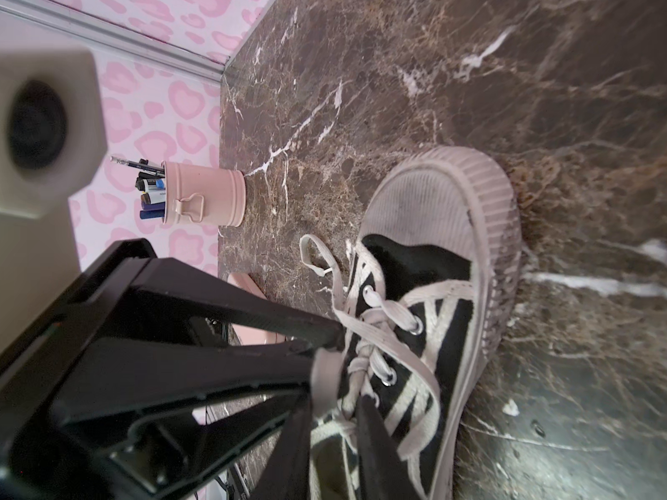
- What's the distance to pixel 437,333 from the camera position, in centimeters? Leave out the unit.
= 12.9
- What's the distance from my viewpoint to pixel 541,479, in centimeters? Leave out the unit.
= 13.3
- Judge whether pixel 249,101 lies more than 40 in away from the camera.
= No.
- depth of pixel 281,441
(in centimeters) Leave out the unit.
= 7.2
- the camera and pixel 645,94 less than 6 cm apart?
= No.
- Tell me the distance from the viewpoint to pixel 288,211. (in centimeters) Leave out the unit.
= 34.3
